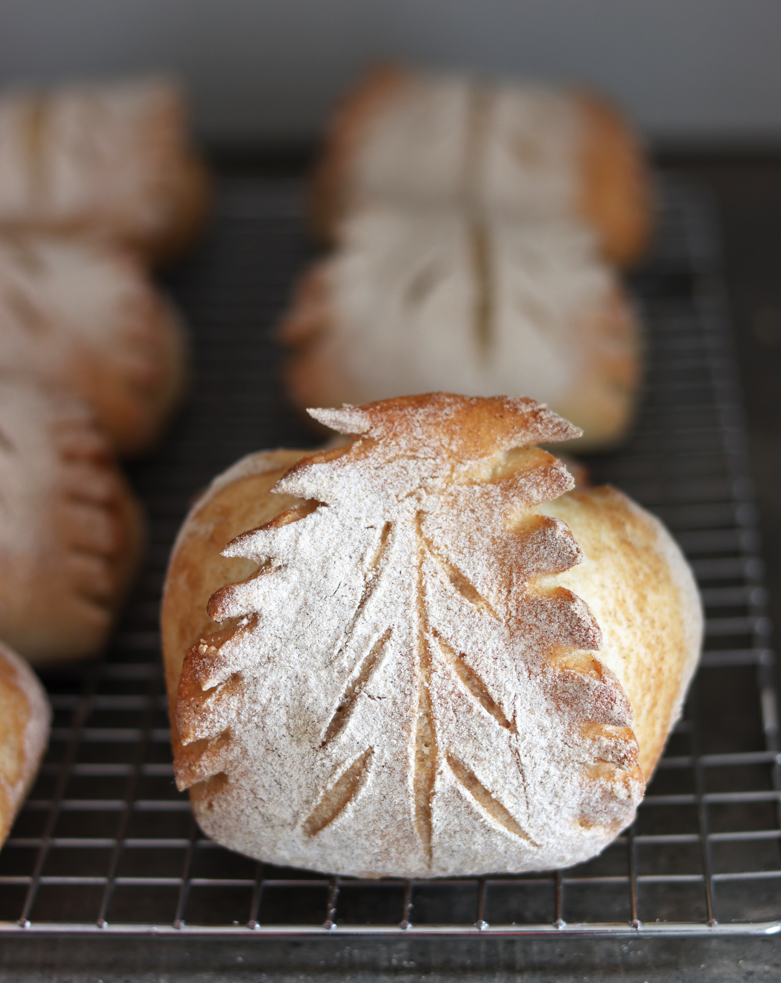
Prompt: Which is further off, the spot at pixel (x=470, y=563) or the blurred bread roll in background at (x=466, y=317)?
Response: The blurred bread roll in background at (x=466, y=317).

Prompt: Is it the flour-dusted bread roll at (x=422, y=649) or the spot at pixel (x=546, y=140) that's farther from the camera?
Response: The spot at pixel (x=546, y=140).

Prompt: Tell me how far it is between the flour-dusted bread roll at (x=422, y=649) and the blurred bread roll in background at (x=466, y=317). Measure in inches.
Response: 4.9 inches.

